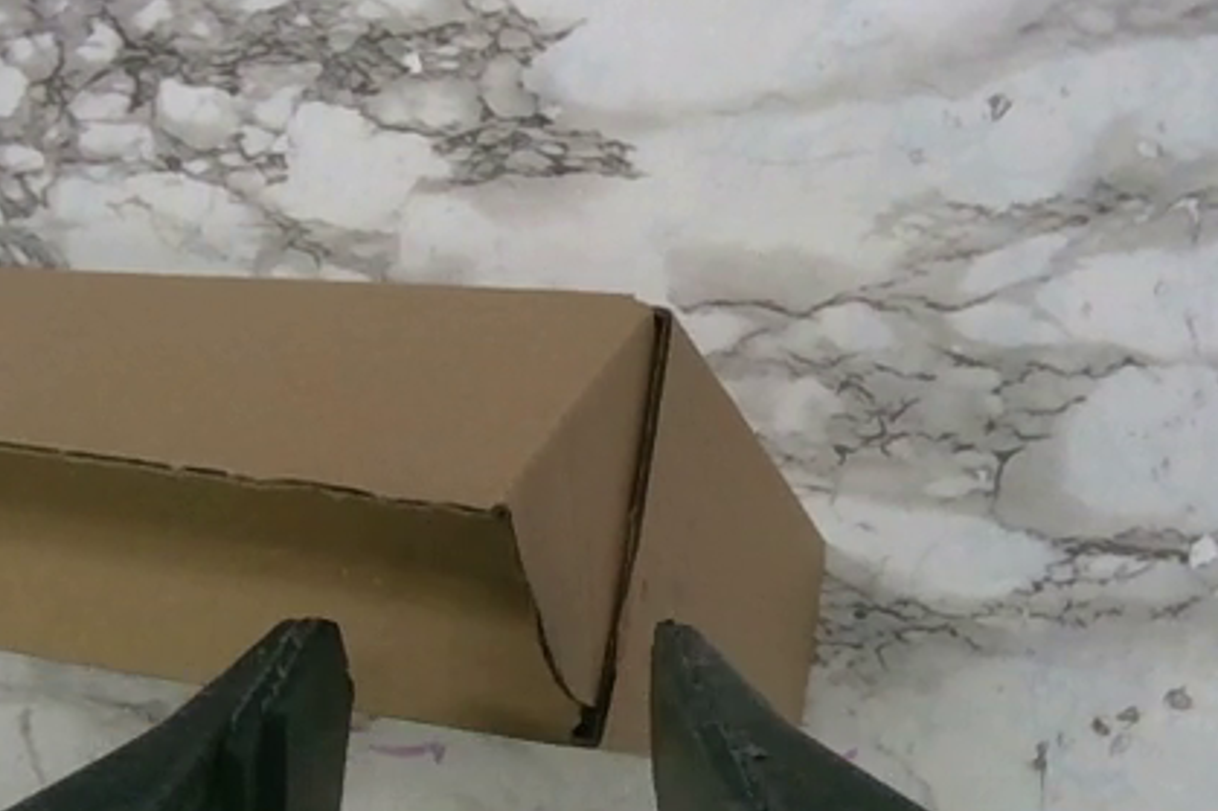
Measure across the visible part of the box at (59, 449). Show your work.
True size ≈ 5.9 cm
Endpoints: (38, 653), (78, 275)
Size in pixels = √((78 - 38)² + (653 - 275)²) = 380 px
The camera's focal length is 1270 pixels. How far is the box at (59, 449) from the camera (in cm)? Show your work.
Depth = focal length · true size / size in pixels = 1270 · 5.9 / 380 = 19.7 cm
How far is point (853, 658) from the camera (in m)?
0.332
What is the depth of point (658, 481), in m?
0.173
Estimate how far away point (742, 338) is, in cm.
35.9
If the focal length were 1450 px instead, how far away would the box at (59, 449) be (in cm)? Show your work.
Depth = focal length · true size / size in pixels = 1450 · 5.9 / 380 = 22.5 cm
